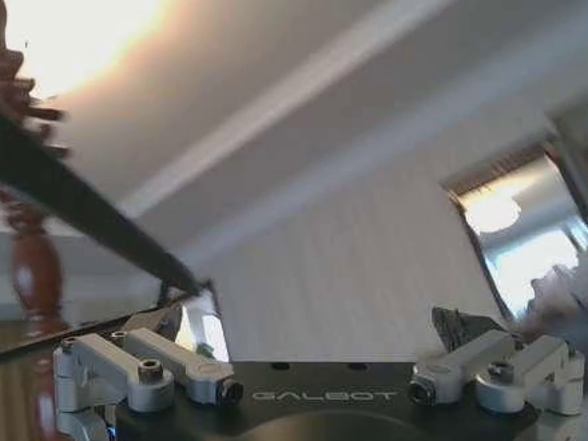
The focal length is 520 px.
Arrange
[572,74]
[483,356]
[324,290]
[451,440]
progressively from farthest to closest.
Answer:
[324,290], [572,74], [483,356], [451,440]

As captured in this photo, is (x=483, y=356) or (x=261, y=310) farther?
(x=261, y=310)

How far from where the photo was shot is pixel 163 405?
0.117 m

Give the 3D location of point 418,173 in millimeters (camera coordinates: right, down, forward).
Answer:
(810, -311, 3416)

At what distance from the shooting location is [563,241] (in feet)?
9.539

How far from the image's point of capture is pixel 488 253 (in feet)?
10.225

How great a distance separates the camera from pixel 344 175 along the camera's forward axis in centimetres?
373.1

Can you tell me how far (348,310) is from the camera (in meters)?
3.643

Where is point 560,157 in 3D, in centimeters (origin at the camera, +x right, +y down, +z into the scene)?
(148.7, -35.6, 293.1)

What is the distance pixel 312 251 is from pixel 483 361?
3743mm

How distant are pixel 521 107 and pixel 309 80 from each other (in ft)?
4.203

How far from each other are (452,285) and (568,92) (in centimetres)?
129.2

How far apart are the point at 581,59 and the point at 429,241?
1350 mm

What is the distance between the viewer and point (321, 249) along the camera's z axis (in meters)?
3.820

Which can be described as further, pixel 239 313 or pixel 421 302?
pixel 239 313

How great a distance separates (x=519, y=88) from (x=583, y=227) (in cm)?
88.5

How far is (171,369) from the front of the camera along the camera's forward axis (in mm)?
129

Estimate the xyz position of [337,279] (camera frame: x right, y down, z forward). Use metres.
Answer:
(0.303, 0.416, 3.717)

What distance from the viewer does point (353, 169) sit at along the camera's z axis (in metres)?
3.689

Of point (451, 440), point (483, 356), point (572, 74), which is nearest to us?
point (451, 440)

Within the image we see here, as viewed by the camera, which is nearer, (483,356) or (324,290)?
(483,356)

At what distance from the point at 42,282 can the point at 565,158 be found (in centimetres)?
285.6

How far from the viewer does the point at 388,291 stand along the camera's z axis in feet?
11.415
